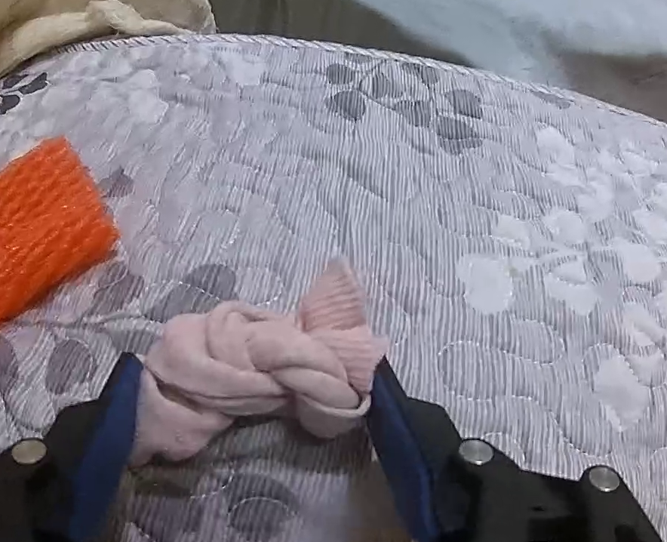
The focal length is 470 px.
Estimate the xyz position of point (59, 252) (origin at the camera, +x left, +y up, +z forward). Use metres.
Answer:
(0.095, 0.006, 0.142)

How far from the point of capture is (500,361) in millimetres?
139

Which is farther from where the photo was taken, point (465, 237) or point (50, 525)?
point (465, 237)

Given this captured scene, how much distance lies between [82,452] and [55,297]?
0.305 feet

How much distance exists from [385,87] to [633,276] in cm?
15.0

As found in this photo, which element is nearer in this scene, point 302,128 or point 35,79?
point 302,128

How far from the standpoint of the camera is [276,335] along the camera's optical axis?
0.109 m

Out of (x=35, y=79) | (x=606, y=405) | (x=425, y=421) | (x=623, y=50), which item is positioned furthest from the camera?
(x=623, y=50)

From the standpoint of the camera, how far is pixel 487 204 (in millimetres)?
182

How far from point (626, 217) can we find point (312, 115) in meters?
0.157

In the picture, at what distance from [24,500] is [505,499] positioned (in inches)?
3.14

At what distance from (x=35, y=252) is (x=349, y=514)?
0.133 metres

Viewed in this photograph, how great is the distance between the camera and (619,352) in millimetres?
140

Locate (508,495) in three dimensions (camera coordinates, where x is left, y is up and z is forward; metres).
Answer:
(-0.032, -0.038, 0.069)

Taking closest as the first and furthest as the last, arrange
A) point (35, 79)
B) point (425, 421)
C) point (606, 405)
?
point (425, 421)
point (606, 405)
point (35, 79)

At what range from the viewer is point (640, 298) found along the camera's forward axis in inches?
6.04

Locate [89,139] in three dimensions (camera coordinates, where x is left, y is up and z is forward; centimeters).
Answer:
(12.0, 6.6, 20.0)

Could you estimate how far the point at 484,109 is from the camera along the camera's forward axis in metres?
0.222

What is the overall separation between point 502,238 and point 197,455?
0.133m

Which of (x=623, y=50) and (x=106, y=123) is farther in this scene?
(x=623, y=50)

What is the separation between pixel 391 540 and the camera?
0.348 feet

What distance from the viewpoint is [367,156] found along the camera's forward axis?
0.196 meters

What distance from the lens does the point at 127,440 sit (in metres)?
0.092
